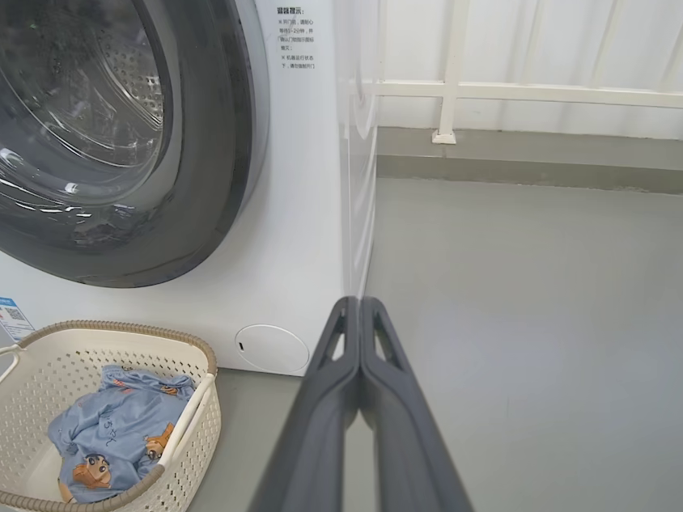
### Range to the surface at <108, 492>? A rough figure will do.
45 cm

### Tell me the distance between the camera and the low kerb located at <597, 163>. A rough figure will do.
106 cm

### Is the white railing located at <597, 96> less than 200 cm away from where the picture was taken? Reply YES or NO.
YES

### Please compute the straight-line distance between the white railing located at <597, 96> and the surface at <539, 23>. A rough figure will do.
26 cm

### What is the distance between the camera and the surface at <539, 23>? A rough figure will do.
98 cm

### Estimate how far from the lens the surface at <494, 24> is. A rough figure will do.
102 cm

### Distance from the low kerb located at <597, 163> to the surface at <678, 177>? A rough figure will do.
21 cm

